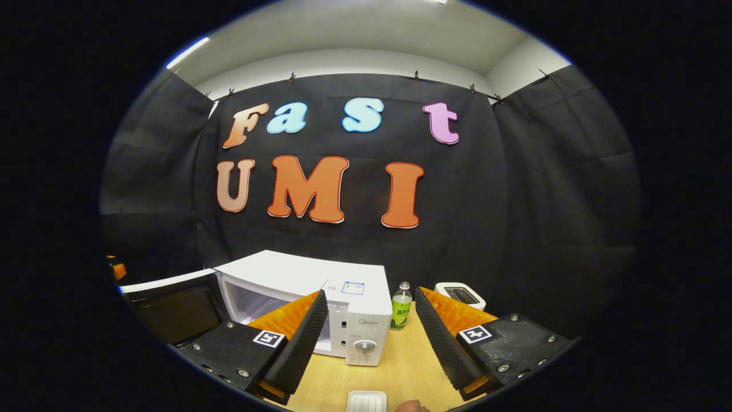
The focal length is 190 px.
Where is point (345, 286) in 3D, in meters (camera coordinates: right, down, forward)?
(-0.052, 0.196, 0.380)

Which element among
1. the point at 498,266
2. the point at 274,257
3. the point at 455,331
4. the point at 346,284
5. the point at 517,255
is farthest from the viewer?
the point at 498,266

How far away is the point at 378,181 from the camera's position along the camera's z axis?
781mm

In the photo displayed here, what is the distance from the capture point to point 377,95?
2.625 ft

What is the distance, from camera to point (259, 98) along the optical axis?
796mm

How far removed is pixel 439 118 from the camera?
0.797 meters

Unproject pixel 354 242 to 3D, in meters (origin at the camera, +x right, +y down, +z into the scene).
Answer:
(-0.060, 0.159, 0.782)

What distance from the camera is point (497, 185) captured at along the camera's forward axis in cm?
77.9

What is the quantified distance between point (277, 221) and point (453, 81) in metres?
1.450

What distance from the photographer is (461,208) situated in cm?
78.3

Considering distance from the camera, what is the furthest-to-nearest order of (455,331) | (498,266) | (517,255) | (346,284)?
(498,266) → (517,255) → (346,284) → (455,331)

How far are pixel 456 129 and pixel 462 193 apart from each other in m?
0.392

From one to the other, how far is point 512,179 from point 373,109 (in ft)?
2.791

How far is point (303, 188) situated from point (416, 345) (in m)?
0.807

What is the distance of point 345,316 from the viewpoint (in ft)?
0.924

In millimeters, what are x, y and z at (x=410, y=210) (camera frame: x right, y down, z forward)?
(184, 2, 783)

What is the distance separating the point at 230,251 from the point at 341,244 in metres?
0.688

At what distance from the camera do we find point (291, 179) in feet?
2.533

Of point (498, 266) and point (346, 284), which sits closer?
point (346, 284)

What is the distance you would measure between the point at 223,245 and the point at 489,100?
2.037m

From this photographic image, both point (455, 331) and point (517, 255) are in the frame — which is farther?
point (517, 255)

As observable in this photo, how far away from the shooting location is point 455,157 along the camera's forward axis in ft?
2.587
